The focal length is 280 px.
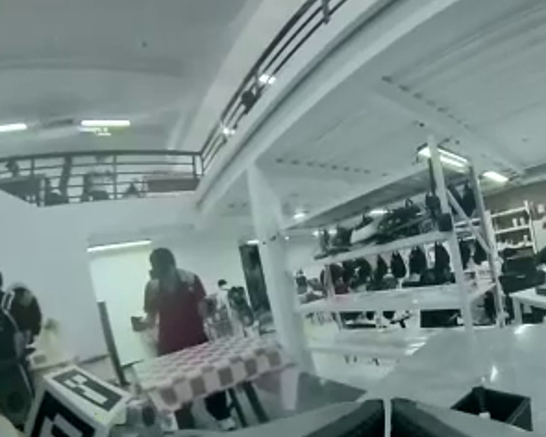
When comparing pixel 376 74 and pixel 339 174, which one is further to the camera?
pixel 339 174

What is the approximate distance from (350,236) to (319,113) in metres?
1.082

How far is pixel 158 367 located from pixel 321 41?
2.384m

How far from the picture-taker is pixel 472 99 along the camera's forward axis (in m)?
2.452

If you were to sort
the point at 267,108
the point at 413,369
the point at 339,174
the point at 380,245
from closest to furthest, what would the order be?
1. the point at 413,369
2. the point at 380,245
3. the point at 267,108
4. the point at 339,174

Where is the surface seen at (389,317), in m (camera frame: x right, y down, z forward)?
(1.138, 1.013, 2.566)

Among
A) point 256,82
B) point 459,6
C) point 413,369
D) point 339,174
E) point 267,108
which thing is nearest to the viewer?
point 413,369

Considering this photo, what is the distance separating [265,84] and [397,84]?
1.683 metres

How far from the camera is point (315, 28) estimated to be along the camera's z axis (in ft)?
8.440

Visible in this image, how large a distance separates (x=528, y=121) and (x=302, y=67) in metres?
3.185

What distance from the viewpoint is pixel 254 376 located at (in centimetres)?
138.5

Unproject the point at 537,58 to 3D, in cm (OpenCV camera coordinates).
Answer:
(216.6, -162.9, 165.3)

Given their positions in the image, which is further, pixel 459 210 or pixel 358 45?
pixel 358 45

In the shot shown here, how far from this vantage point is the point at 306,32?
2.718 metres

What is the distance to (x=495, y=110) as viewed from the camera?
259.1 centimetres

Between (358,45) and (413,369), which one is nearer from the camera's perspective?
(413,369)

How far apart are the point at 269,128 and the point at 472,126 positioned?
2.622m

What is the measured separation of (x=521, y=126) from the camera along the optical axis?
9.534 ft

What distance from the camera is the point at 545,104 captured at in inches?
89.67

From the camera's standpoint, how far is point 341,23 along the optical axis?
1.800m

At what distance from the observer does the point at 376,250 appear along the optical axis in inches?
72.23

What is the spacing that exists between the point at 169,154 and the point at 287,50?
332.8cm

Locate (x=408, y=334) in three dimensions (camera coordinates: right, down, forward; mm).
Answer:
(1135, 1026, 2128)
